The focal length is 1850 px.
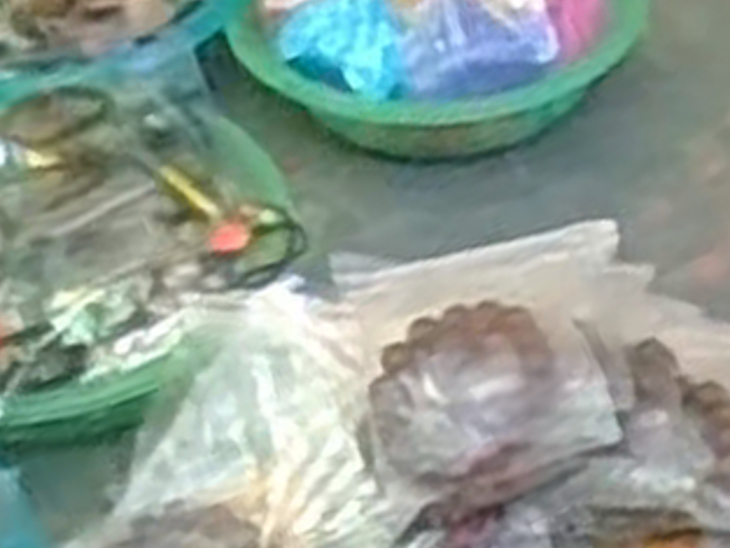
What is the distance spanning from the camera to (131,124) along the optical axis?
993mm

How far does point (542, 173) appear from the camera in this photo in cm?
107.3

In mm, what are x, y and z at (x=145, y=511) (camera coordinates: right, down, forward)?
(-90, 100, 795)

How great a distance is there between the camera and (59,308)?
0.908 m

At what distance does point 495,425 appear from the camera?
0.741 m

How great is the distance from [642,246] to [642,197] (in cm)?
3.5

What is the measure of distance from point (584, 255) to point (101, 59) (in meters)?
0.339

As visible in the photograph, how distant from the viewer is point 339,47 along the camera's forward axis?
1.049 meters

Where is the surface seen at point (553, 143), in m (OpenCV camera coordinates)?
(0.110, -0.076, 1.085)

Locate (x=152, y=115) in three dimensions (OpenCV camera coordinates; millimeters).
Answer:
(-106, -80, 989)

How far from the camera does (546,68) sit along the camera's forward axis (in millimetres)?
1037

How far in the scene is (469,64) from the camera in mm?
1018

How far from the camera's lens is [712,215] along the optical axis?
1023 mm

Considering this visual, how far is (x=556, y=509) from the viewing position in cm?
75.9
